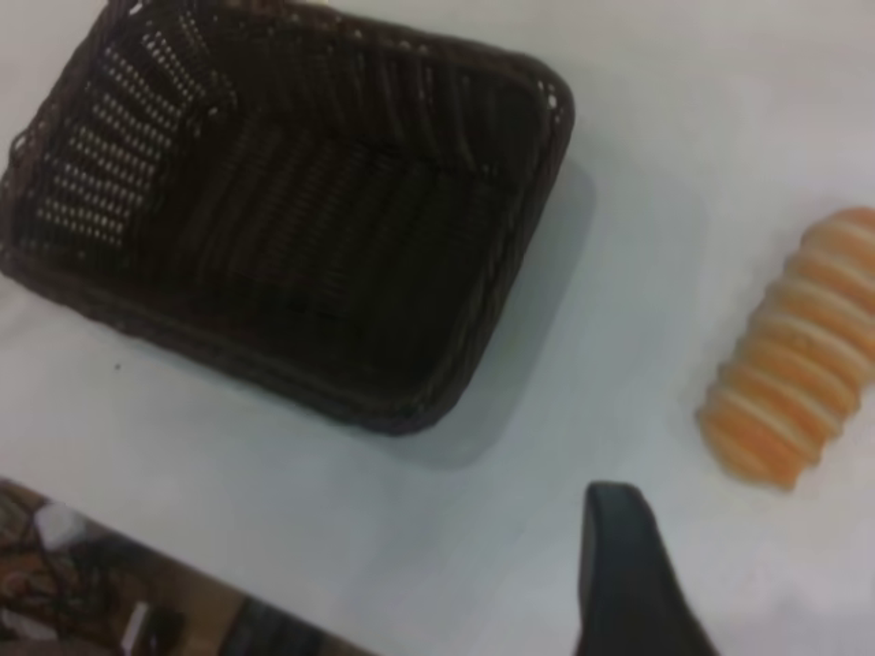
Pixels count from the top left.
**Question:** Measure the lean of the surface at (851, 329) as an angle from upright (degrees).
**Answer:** 73

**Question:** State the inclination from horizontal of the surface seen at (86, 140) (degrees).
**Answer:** 82

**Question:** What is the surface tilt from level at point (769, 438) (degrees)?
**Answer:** 21

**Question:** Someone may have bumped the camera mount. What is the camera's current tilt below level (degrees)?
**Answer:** 65

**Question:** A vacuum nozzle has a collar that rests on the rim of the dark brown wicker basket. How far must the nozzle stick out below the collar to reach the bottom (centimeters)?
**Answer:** 9.7

